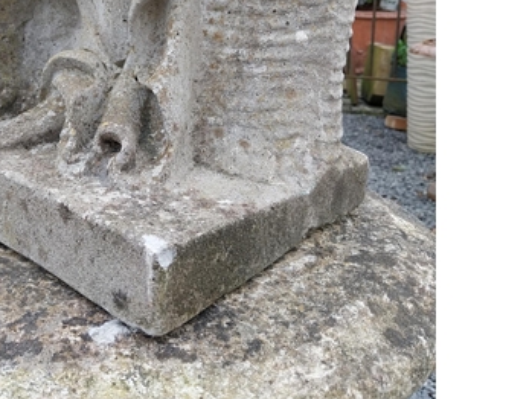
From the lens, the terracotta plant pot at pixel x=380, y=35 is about 368.4 centimeters away.
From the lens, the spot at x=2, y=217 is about 141.8 centimeters away.
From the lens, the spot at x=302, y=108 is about 141.4 centimeters away.
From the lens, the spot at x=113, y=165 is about 138.2 centimeters away.
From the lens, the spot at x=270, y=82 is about 141.4 centimeters away.
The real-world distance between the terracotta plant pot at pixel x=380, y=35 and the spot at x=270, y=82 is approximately 234.8 centimeters.
